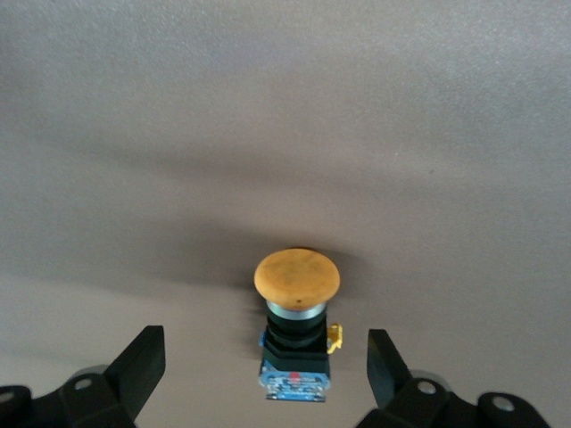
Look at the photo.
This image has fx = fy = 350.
- Pixel column 102, row 328 or pixel column 448, row 240: which one is farther away from the camera? Format: JSON
- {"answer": "pixel column 102, row 328"}
- What depth would a depth sensor at the camera report for the button in cm? Format: JSON
- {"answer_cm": 15.5}
